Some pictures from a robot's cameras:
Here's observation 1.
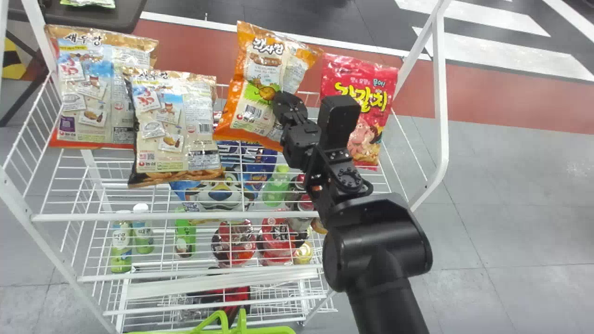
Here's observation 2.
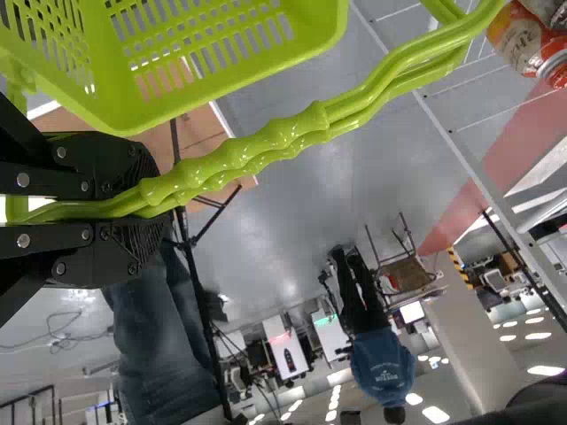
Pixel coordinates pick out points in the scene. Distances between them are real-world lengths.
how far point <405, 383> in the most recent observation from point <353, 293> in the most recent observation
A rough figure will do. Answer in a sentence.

It's about 1.4 m.

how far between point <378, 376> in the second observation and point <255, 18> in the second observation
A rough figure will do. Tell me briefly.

Approximately 3.8 m.

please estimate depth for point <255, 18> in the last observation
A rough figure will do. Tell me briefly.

0.4 m, roughly.

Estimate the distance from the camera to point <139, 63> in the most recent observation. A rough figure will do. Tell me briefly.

Roughly 0.4 m.

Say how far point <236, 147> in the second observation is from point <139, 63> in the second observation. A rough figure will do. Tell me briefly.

Best guess: 0.3 m.

